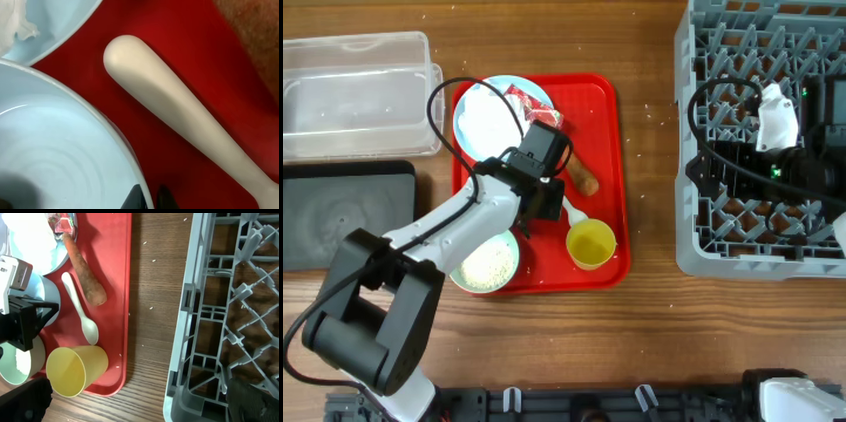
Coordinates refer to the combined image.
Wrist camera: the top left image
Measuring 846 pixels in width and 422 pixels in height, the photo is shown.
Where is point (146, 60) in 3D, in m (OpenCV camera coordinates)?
(0.003, -0.020, 0.106)

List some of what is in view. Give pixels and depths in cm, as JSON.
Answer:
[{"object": "light blue bowl", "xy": [17, 149], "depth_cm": 10.9}, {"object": "white spoon", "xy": [196, 128], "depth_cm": 10.7}]

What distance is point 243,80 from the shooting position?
0.11 meters

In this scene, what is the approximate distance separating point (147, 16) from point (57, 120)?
0.06 m

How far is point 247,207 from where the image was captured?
11.6cm

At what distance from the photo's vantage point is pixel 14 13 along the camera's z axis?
98 mm

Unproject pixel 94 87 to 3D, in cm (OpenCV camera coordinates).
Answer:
(-2.2, -0.8, 11.4)

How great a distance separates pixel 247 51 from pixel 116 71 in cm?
5.7

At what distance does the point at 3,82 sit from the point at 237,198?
12.1 centimetres

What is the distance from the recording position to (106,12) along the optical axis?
4.38 inches

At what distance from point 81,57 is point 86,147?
43mm

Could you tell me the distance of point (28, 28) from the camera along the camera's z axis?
0.10m

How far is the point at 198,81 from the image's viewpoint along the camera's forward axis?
11.3 centimetres

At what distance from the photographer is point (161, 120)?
11.2 centimetres

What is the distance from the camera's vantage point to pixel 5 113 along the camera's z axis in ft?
0.35
